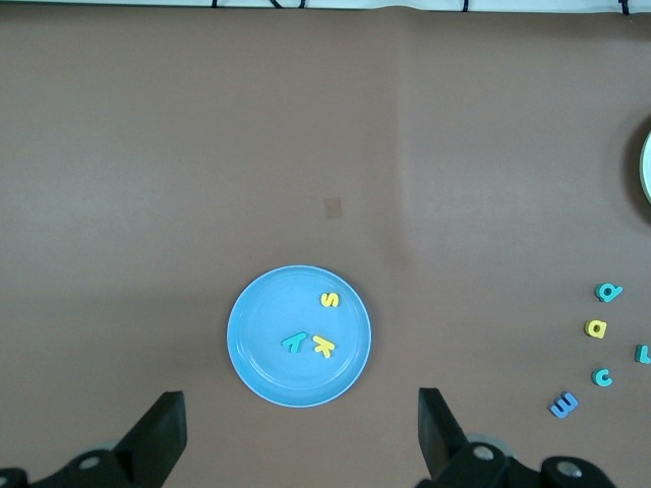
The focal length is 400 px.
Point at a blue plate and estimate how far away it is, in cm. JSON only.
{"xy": [299, 324], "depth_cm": 56.1}
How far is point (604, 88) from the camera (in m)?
0.56
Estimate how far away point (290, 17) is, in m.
0.56
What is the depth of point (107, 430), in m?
0.57
